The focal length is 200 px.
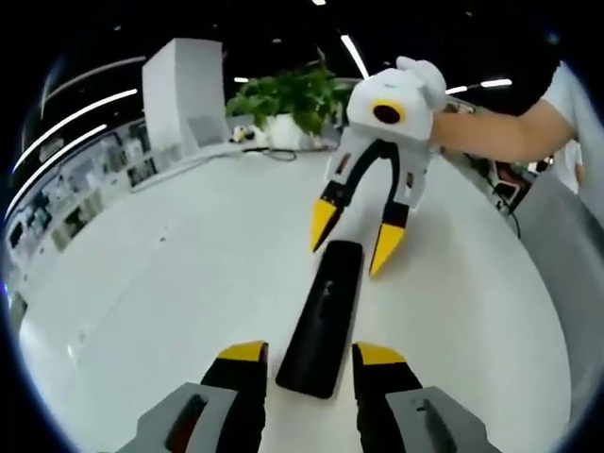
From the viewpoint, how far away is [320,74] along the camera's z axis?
0.468m

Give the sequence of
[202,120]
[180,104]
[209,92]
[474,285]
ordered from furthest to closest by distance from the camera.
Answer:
1. [209,92]
2. [180,104]
3. [202,120]
4. [474,285]

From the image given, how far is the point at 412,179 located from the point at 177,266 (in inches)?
11.18

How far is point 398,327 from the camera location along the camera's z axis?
146mm

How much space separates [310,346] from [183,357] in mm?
111

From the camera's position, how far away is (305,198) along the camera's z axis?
32.9 centimetres

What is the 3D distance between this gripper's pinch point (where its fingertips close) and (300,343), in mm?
23

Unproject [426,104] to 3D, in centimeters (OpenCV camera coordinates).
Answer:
(9.6, -11.7, 11.9)

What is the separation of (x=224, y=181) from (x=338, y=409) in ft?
1.546

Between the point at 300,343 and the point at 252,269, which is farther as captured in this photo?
the point at 252,269

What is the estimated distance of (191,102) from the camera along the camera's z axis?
6.335 feet

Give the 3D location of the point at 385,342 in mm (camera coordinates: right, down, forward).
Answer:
(58, 79, 138)

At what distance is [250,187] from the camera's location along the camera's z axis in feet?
1.259

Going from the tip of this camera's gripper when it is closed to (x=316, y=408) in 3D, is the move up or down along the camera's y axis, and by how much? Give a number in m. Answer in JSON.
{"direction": "down", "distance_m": 0.061}

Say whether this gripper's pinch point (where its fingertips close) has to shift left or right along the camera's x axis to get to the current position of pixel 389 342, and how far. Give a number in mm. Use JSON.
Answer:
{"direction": "right", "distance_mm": 64}

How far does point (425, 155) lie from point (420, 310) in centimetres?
15.1

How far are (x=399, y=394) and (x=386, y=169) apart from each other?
50.0 centimetres

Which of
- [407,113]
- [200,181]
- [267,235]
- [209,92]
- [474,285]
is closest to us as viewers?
[407,113]

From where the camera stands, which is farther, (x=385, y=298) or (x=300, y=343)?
(x=385, y=298)

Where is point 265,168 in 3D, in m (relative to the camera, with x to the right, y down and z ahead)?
(-0.120, -0.189, 0.480)

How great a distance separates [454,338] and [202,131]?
7.040 ft

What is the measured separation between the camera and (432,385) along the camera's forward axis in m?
0.101

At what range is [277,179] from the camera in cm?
40.7

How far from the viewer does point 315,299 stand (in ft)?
0.527

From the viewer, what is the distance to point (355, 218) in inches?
10.92

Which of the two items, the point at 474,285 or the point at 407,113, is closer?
the point at 407,113

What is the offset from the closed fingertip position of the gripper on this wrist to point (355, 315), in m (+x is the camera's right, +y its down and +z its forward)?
(0.039, 0.012, 0.035)
